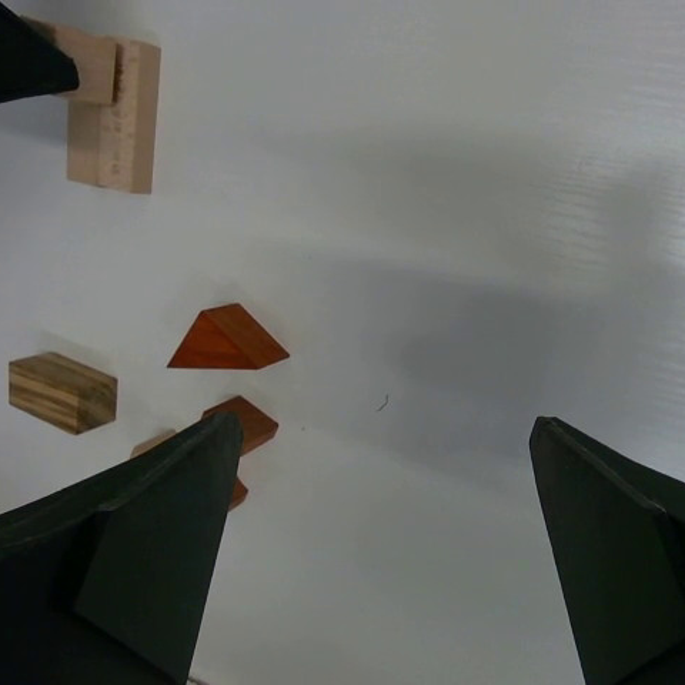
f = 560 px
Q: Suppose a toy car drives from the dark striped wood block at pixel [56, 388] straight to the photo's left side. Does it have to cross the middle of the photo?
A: no
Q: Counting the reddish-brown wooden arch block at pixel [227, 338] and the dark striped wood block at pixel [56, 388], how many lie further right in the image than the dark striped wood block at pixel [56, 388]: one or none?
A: one
